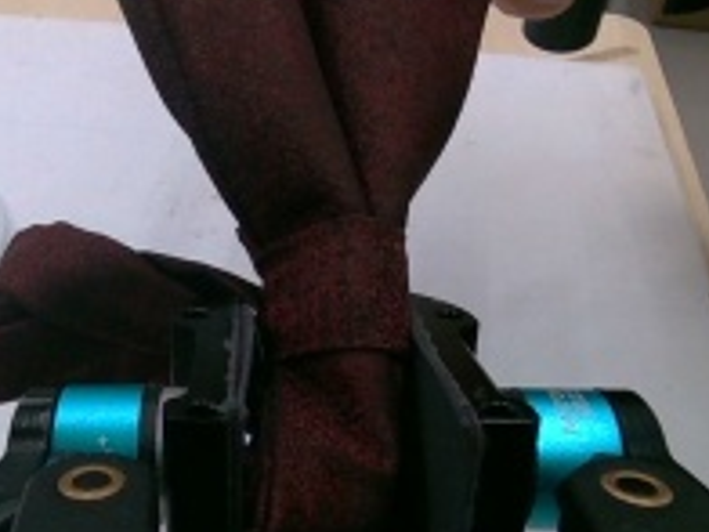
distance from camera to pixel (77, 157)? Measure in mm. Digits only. 392
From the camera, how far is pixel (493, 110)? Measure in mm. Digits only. 455
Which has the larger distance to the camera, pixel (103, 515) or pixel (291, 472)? pixel (291, 472)
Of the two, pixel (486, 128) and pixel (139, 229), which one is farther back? pixel (486, 128)
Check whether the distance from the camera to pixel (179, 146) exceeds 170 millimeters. Yes.
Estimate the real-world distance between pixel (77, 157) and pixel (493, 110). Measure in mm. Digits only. 227
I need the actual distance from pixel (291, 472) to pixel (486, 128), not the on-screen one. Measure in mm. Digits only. 377
